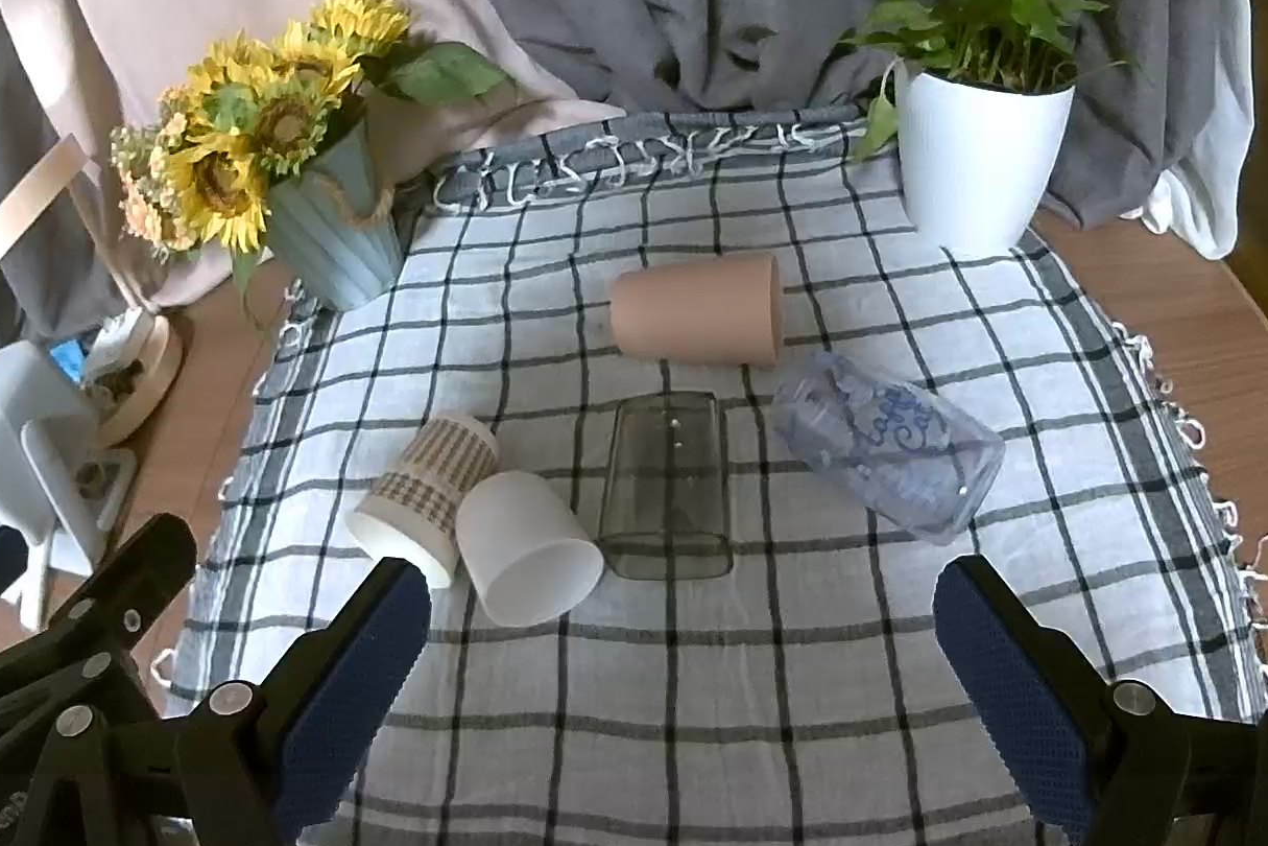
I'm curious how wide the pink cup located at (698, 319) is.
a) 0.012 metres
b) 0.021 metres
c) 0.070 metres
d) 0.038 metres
c
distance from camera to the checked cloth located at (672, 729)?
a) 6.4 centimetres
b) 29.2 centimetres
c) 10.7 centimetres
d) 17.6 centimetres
b
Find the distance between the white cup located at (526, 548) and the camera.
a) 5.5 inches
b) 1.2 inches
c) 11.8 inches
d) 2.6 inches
c
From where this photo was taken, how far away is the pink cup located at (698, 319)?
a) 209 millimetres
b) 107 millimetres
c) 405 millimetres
c
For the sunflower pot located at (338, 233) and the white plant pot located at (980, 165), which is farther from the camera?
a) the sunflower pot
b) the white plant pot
a
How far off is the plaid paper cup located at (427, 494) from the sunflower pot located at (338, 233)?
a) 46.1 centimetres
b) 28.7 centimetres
b
